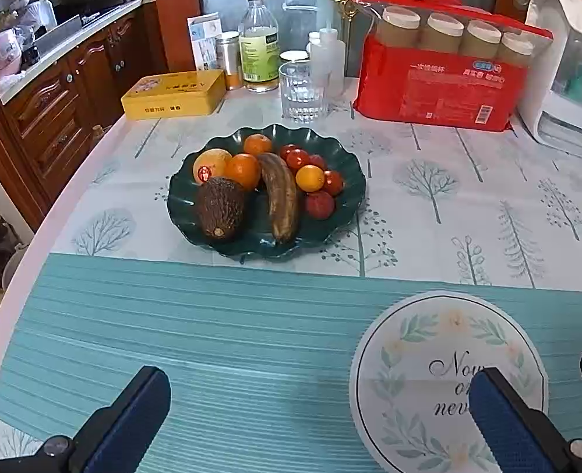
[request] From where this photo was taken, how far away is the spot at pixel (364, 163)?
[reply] Approximately 49.1 centimeters.
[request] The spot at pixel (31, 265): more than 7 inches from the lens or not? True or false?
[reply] true
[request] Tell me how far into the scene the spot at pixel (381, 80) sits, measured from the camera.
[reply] Close to 50.8 centimeters.
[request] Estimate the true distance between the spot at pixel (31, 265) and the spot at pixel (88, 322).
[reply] Just about 15.7 centimeters.
